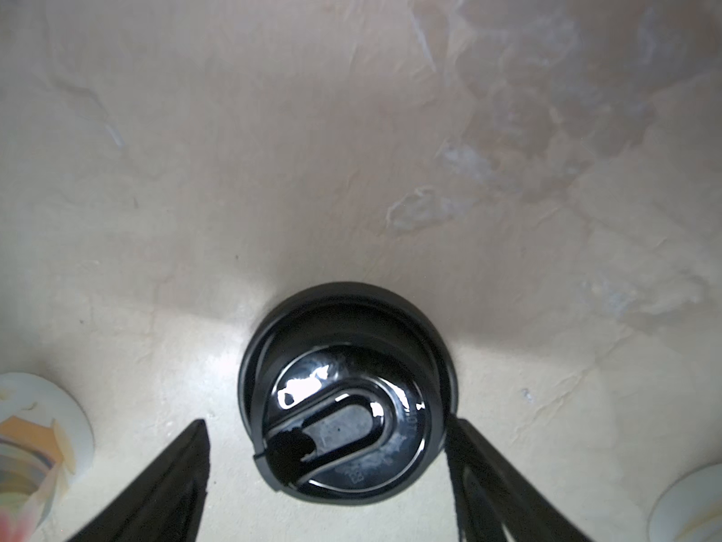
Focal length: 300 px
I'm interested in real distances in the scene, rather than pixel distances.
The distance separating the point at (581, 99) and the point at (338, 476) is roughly 15 centimetres.
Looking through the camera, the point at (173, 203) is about 11 centimetres away.
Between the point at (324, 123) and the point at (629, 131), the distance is 11 centimetres.
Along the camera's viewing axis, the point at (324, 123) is 11 centimetres out.
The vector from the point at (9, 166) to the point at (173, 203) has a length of 7 centimetres.
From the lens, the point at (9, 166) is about 11 centimetres away.
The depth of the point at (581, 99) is 11 centimetres.
